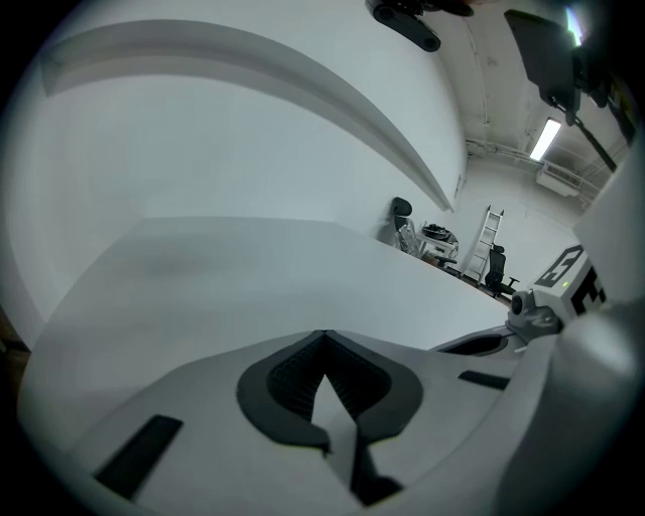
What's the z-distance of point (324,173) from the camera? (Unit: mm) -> 791 mm
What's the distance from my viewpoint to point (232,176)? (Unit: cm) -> 53.3 cm
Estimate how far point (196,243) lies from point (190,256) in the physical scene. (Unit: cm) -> 7.4 cm
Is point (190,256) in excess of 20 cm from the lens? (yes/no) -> Yes
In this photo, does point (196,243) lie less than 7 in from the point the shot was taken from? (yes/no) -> No
